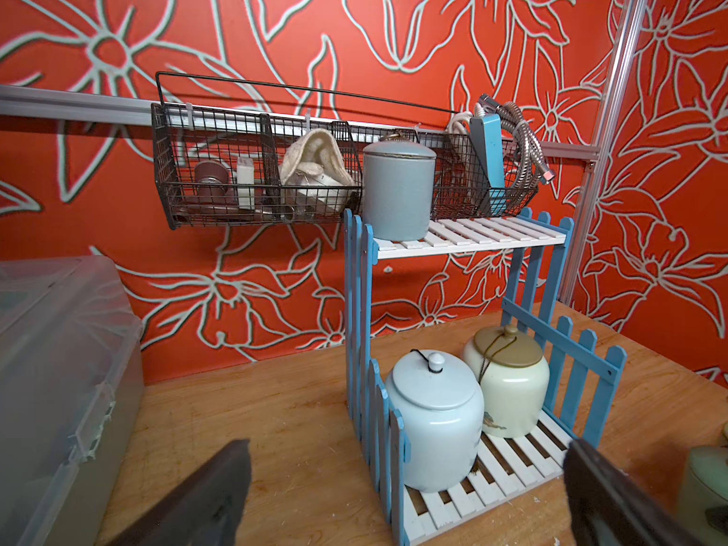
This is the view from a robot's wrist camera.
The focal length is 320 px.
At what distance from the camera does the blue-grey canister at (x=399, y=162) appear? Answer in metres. About 0.309 m.
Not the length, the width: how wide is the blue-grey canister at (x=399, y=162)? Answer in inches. 2.8 in
